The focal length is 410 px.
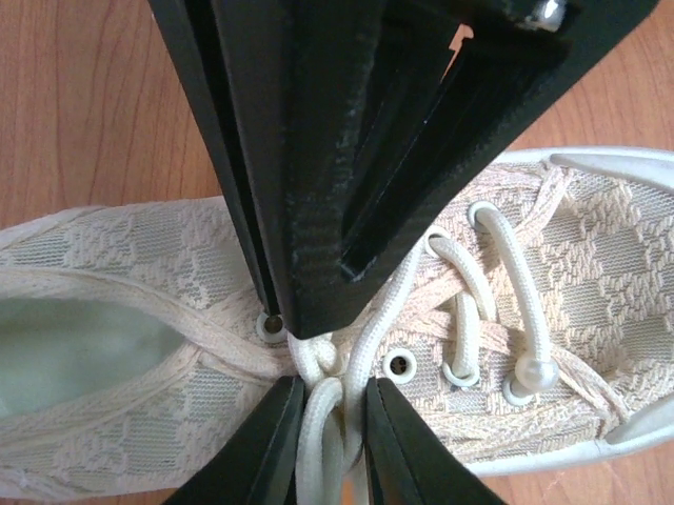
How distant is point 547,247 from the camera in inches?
4.90

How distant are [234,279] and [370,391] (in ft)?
0.13

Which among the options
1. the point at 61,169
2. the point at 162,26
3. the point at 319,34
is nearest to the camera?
the point at 319,34

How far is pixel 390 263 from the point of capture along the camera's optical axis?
77 mm

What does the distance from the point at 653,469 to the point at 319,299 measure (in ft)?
0.49

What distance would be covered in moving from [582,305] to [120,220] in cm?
12.8

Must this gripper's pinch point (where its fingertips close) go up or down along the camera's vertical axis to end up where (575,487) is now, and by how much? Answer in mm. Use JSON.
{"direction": "down", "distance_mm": 46}

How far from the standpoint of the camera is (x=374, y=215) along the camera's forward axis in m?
0.07

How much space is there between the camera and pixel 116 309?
0.09 meters

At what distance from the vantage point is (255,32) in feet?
0.13

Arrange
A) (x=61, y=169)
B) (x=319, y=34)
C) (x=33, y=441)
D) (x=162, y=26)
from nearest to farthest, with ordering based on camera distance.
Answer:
(x=319, y=34)
(x=162, y=26)
(x=33, y=441)
(x=61, y=169)

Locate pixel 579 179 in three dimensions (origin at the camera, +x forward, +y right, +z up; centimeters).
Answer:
(11.4, 6.9, 2.1)

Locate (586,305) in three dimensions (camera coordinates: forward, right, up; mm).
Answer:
(120, 74, -15)

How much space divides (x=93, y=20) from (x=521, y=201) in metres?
0.19

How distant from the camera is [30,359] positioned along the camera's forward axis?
3.83 inches

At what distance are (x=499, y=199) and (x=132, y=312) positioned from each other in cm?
9.6

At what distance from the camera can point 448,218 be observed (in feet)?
0.35

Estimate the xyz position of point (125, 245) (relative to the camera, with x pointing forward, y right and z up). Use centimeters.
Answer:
(9.4, -4.7, 0.2)

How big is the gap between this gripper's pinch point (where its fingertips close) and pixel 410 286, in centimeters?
3.2

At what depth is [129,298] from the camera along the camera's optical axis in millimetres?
89

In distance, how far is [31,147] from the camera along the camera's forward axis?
0.546ft

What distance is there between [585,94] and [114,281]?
19.0 cm

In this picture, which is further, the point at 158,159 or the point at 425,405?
the point at 158,159

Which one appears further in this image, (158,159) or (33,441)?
(158,159)

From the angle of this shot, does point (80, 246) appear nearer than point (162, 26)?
No

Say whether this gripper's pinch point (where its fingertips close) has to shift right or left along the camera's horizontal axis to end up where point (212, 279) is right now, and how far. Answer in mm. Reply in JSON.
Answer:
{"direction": "left", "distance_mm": 28}

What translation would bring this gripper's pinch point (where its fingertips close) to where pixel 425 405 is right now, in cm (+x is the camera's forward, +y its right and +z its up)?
(0.5, 2.2, -0.2)
